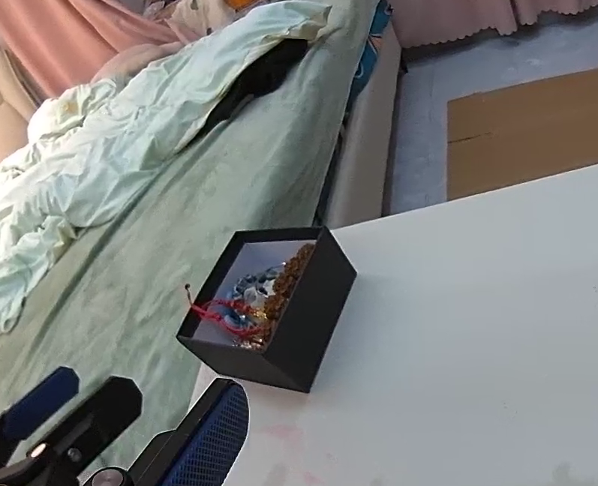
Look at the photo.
Who's closer to the camera, the point at (520, 247) or the point at (265, 12)?
a. the point at (520, 247) b. the point at (265, 12)
Answer: a
Depth estimate for the point at (531, 50), please.
a. 60.4 cm b. 132.8 cm c. 292.0 cm
Answer: b
Does the point at (133, 275) or the point at (518, 195) sit farther from the camera?
a. the point at (133, 275) b. the point at (518, 195)
Answer: a
Can you tell me which is farther away, the point at (488, 290) or the point at (246, 109)?
a. the point at (488, 290) b. the point at (246, 109)
Answer: b
Find the distance between the point at (265, 12) and the point at (133, 275).
a. 37.6 cm b. 59.1 cm
Answer: b
